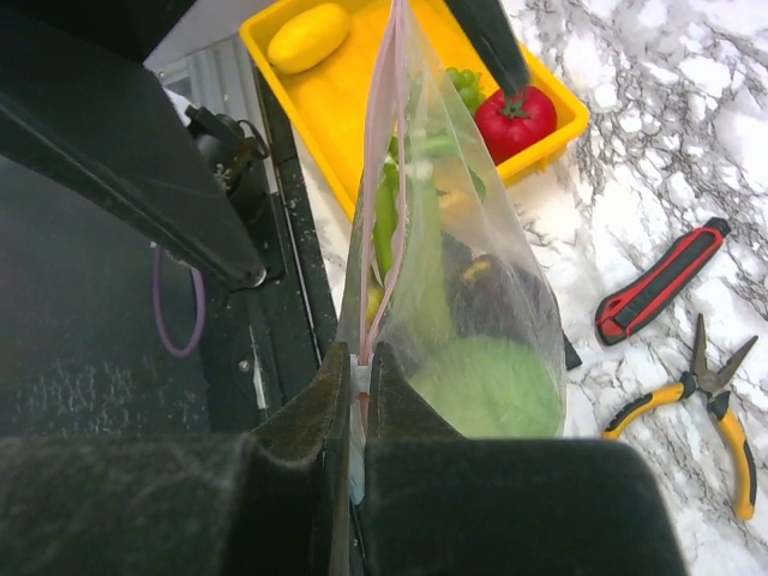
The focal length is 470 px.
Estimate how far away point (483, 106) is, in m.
0.470
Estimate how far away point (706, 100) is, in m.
0.488
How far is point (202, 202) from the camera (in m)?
0.120
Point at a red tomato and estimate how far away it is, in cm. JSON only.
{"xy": [510, 123], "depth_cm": 45.1}
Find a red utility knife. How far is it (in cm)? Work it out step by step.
Position in the image: (628, 311)
Opposite edges: (598, 334), (729, 226)
Size in pixels = sqrt((729 - 598)**2 + (334 - 226)**2) = 170 px
Physical size ~ 15.9 cm
Distance = focal length * physical size / size in pixels = 470 * 15.9 / 170 = 44.0 cm
